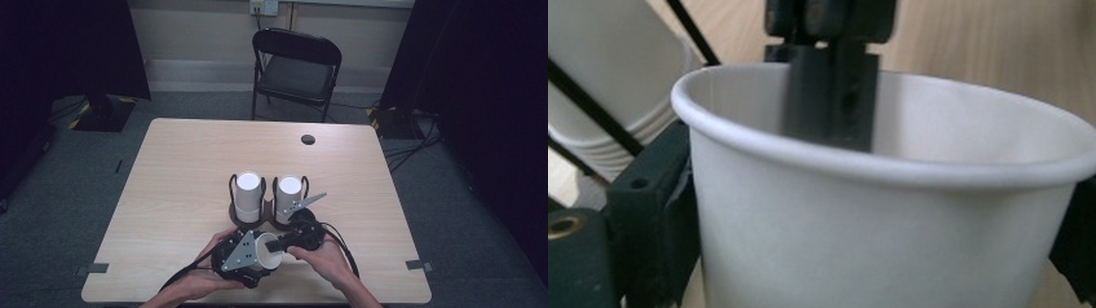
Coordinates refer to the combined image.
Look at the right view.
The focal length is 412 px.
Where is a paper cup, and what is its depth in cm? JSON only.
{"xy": [875, 250], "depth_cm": 5.3}
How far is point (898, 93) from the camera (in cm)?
11.5
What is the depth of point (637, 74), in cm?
17.3
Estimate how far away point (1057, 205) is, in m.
0.059
